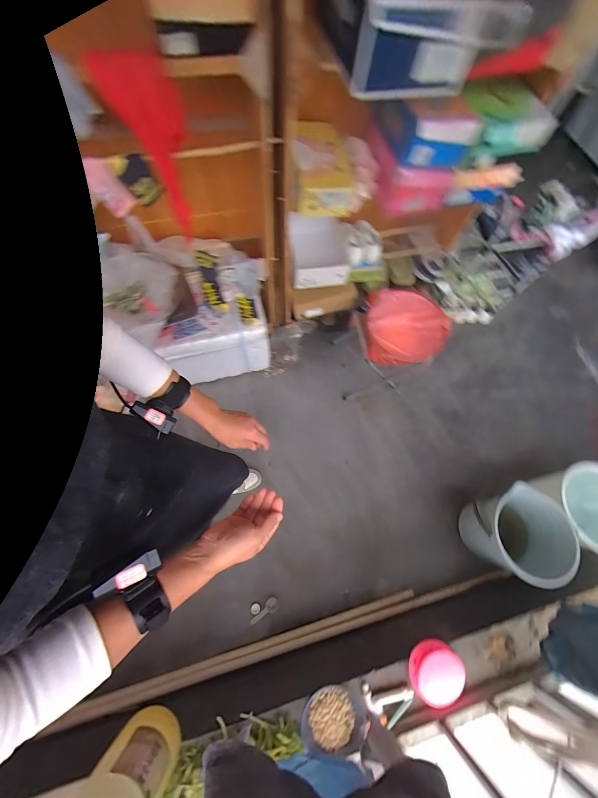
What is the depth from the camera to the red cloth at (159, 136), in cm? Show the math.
Edges: (81, 57), (190, 233)
Physical span across the view ≈ 46.4 cm
Span in the image = √((190 − 81)² + (233 − 57)²) = 207 px
Focal length ≈ 290 px
Distance = focal length × physical span / span in the image = 290 × 46.4 / 207 = 65.0 cm
